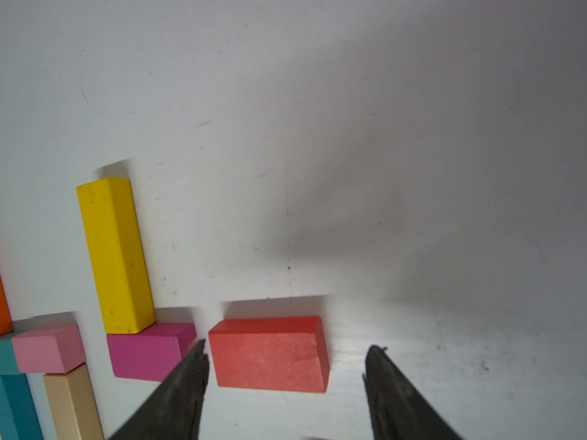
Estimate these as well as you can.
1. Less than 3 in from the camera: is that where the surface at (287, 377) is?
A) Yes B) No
B
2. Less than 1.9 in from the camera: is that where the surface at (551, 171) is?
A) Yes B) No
B
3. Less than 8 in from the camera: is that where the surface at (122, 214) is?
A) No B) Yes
B
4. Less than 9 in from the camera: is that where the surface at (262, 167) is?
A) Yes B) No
A
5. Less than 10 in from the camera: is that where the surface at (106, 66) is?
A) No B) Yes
B
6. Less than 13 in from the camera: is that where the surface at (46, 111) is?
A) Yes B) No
A
